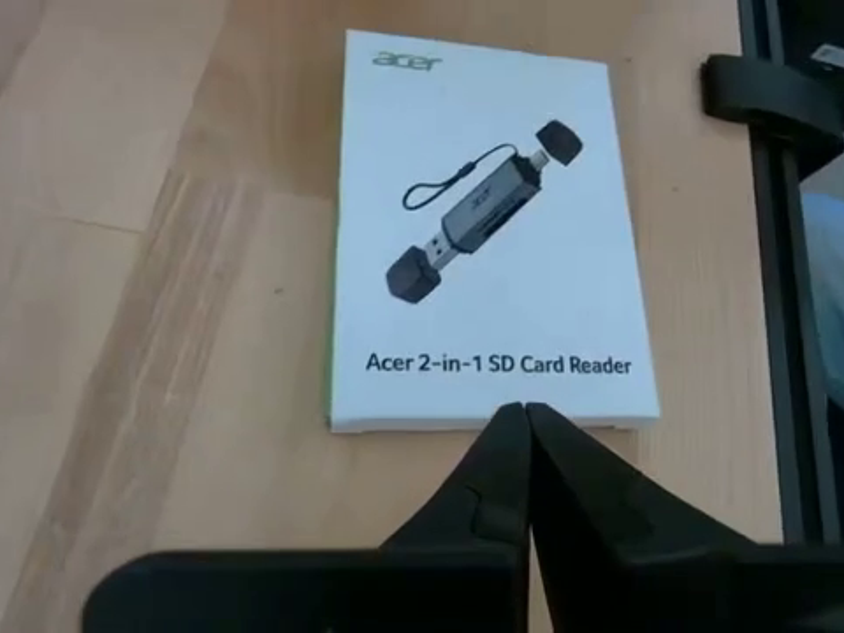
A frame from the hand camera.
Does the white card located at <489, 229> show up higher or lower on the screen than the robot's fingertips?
In the picture, the white card located at <489, 229> appears higher than the robot's fingertips.
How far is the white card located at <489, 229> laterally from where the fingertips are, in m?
From here, 0.004 metres to the left.
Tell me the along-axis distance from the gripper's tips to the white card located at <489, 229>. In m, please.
0.055 metres forward.
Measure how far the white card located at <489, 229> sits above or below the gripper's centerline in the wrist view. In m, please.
0.027 metres up.
